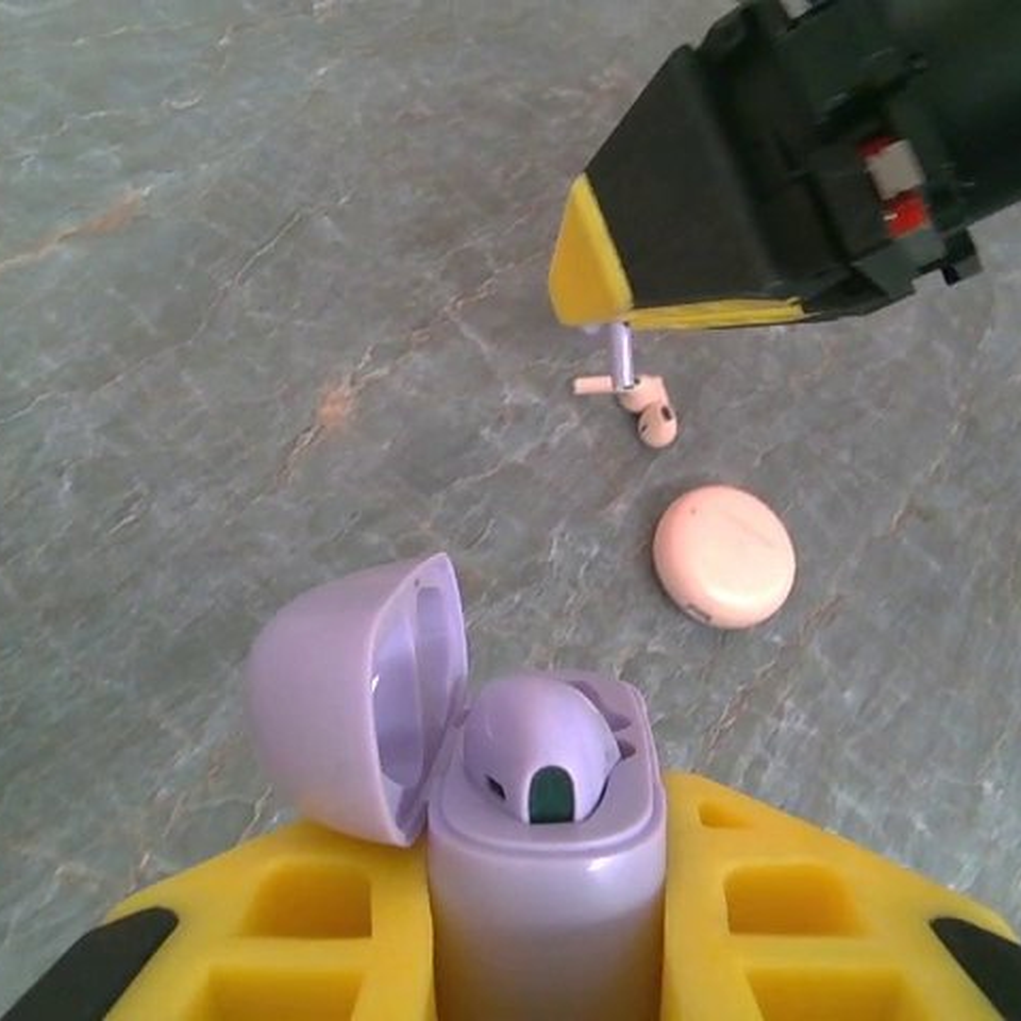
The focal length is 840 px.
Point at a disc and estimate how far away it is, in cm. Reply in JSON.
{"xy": [724, 556], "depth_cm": 27.3}
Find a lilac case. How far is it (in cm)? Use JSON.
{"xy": [539, 873], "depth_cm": 6.1}
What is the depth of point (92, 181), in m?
0.282
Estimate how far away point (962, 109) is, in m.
0.165
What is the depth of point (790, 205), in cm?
18.0
